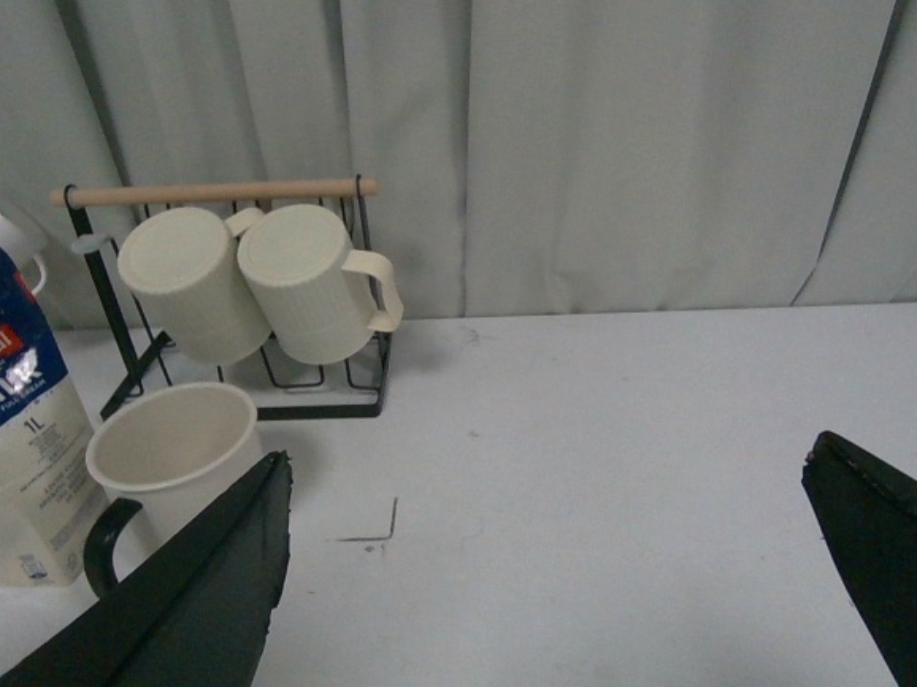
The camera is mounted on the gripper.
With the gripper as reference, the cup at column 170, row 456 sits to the left.
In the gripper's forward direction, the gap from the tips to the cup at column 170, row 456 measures 238mm.
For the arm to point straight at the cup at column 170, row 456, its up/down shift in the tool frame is 222mm down.
